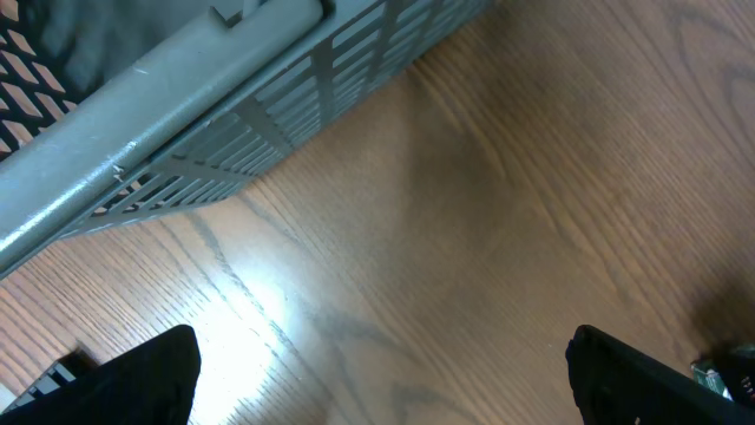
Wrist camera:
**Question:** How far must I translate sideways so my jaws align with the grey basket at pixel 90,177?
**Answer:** Left 3.1 inches

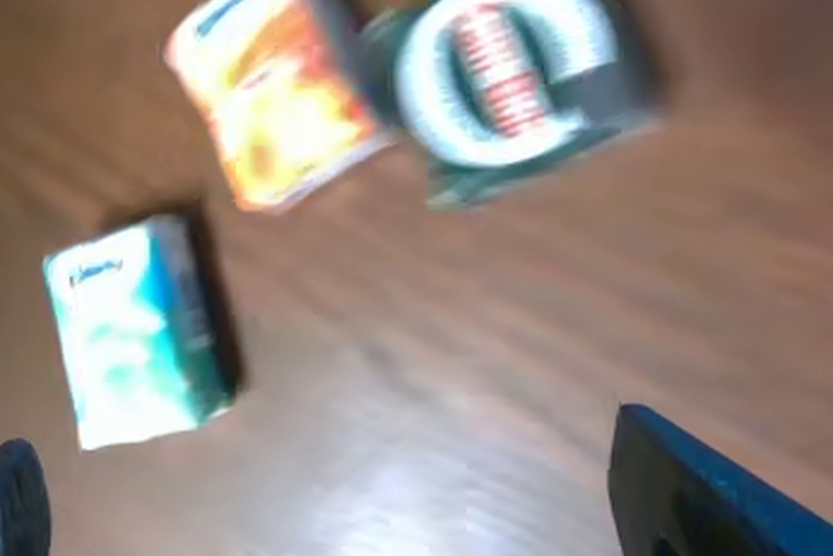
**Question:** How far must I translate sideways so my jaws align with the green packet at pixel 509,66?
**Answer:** Right 2.3 inches

